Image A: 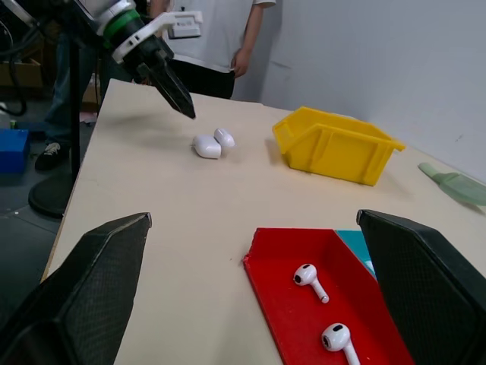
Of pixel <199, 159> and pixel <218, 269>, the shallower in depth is pixel <218, 269>.
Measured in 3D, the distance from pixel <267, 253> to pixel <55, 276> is 8 inches.
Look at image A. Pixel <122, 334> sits 3 inches from the camera.
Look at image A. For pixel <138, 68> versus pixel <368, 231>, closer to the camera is pixel <368, 231>.
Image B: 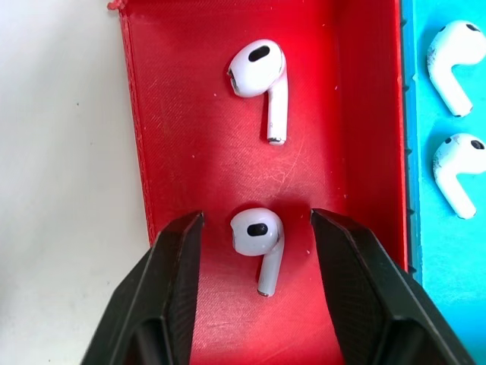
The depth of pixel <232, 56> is 4 inches.
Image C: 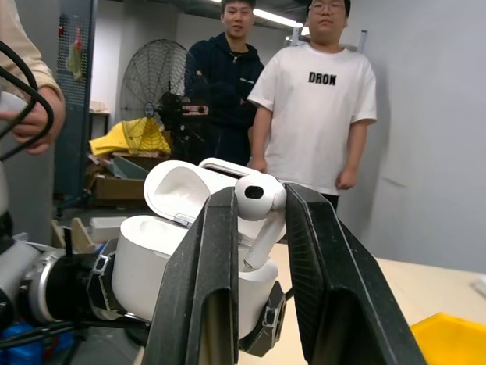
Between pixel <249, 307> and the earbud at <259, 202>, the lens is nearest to the earbud at <259, 202>.
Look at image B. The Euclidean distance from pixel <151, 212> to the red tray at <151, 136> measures 1 inch.
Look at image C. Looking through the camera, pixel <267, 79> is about 55 inches away.
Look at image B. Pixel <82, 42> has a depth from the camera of 4 inches.
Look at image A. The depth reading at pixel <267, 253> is 10 inches.
